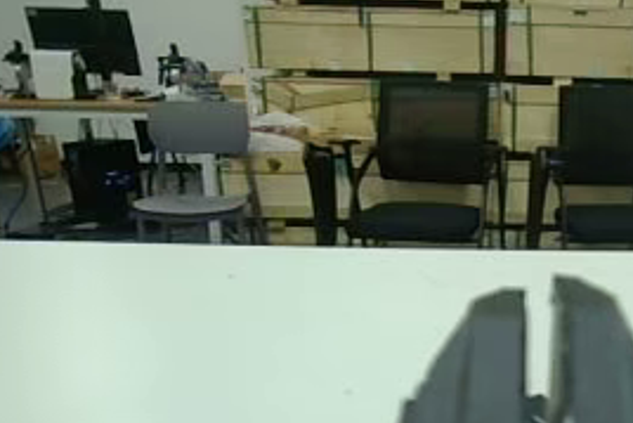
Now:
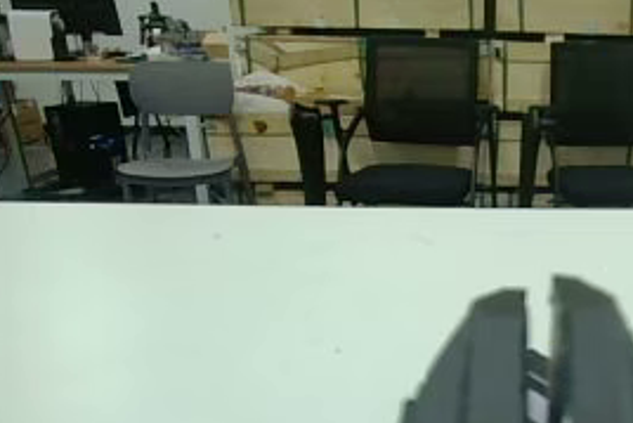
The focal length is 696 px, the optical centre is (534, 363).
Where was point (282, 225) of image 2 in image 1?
[294, 264]
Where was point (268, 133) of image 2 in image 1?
[281, 171]
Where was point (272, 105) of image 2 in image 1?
[286, 144]
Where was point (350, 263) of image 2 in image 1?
[359, 302]
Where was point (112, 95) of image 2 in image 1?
[129, 133]
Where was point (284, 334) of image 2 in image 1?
[292, 373]
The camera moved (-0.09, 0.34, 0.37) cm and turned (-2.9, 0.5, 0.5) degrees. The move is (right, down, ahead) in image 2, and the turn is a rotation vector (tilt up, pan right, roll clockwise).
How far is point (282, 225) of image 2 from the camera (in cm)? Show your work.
Match in image 1: (294, 264)
Lens distortion: small
With the camera's turn undone = (294, 264) rotated by (2.9, -0.5, -0.5) degrees = (284, 230)
Shift in y = 230 - 225 = 5 px, too small to triangulate
Depth by eye ≈ 59.5 cm
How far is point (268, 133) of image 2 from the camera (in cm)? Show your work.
Match in image 1: (281, 171)
Lens distortion: small
With the camera's turn undone = (281, 171) rotated by (2.9, -0.5, -0.5) degrees = (268, 134)
Shift in y = 134 - 133 = 1 px, too small to triangulate
Depth by eye ≈ 310.1 cm
